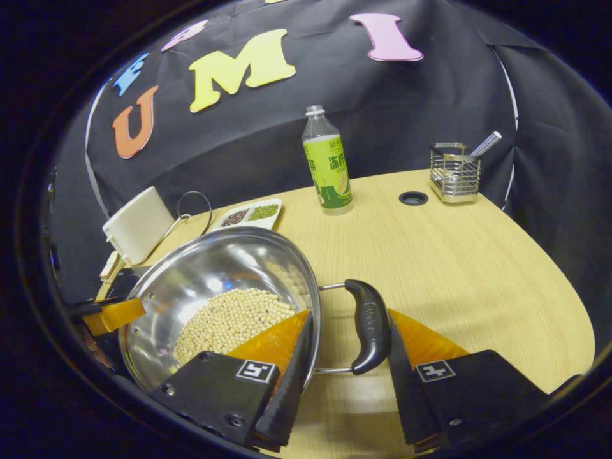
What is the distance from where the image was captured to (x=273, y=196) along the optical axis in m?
0.53

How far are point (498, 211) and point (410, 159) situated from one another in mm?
384

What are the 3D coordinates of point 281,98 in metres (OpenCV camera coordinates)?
(-0.095, -0.435, 0.484)

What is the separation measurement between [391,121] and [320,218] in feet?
1.37

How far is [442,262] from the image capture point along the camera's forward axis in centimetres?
20.0

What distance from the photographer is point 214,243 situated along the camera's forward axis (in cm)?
25.6

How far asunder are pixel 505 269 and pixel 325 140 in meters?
0.32

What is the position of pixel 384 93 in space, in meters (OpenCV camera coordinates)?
(0.199, -0.453, 0.434)

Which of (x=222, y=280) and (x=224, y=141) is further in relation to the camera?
(x=224, y=141)

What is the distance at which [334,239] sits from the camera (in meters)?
0.31

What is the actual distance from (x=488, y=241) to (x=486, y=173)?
54.7 centimetres

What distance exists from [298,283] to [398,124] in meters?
0.57

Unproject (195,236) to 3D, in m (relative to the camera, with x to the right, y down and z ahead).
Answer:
(-0.284, 0.016, 0.465)

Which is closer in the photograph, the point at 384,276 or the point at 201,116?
the point at 384,276

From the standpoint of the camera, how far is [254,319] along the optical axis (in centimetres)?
19.8

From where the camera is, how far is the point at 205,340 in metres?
0.18

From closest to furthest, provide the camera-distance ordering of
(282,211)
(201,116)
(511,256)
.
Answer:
(511,256)
(282,211)
(201,116)

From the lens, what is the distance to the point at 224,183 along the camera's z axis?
651 mm

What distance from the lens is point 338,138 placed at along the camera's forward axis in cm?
29.5

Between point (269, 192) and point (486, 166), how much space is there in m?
0.77

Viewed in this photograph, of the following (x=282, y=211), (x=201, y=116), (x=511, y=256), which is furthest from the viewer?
(x=201, y=116)

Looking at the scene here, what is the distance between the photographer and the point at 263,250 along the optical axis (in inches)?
9.07

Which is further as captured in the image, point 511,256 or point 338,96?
point 338,96
